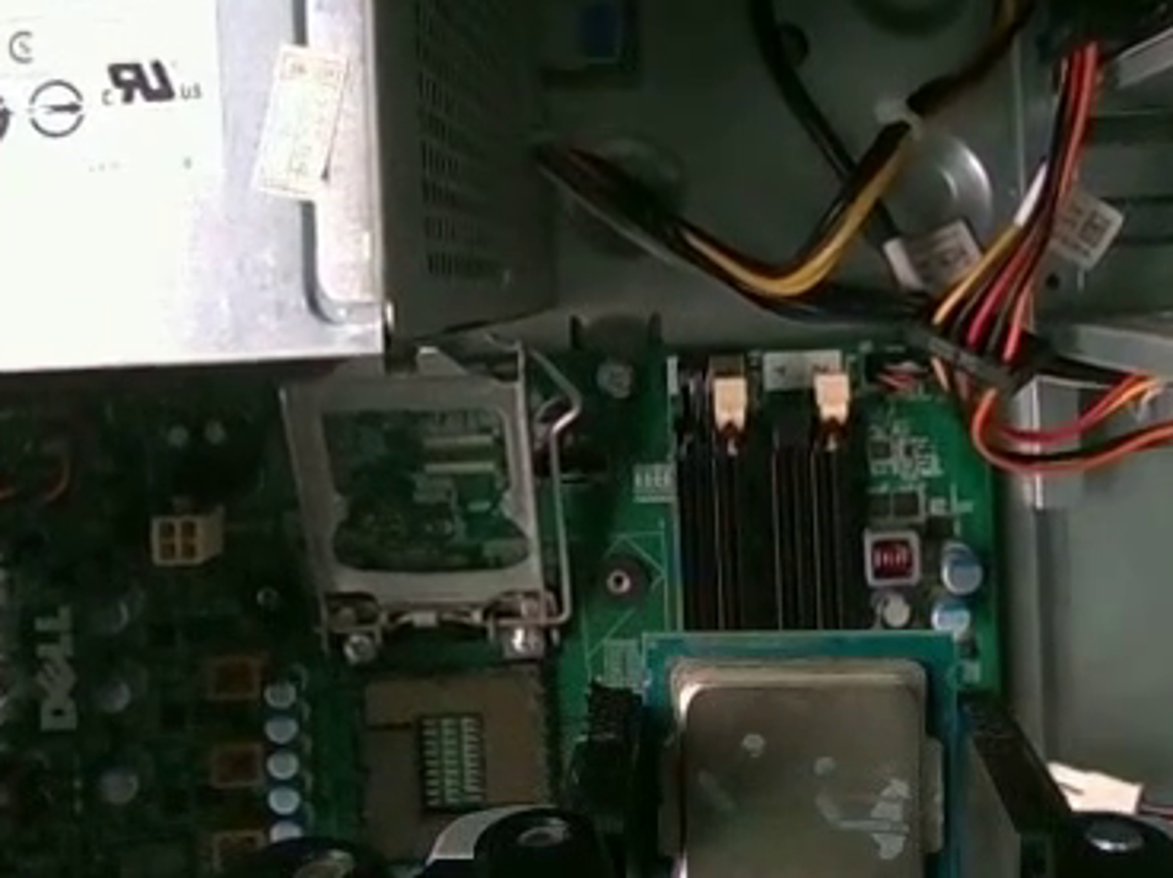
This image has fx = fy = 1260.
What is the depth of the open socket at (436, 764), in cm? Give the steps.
Real size ≈ 3.8 cm
Edge pixels: (367, 768), (548, 760)
Size in pixels = √((548 - 367)² + (768 - 760)²) = 181 px
Distance = focal length · real size / size in pixels = 1260 · 3.8 / 181 = 26.5 cm
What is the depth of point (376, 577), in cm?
25.7
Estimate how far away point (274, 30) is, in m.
0.126
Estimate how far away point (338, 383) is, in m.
0.235
